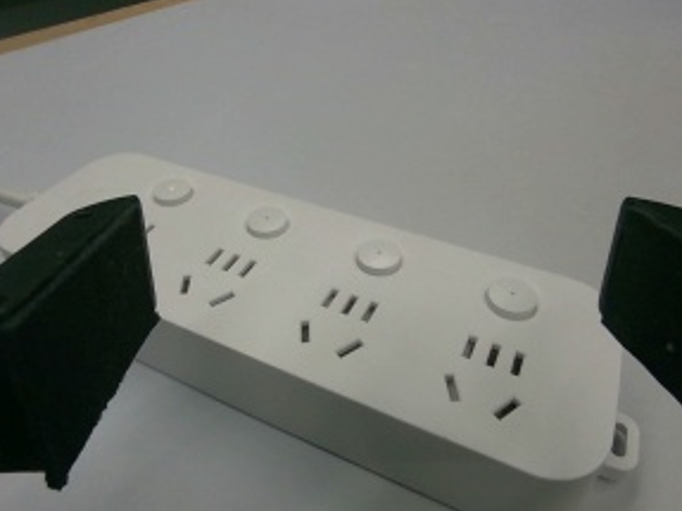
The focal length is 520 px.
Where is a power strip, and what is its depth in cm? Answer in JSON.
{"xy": [426, 355], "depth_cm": 13.9}
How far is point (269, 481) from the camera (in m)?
0.145
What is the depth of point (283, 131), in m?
0.298
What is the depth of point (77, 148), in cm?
28.7
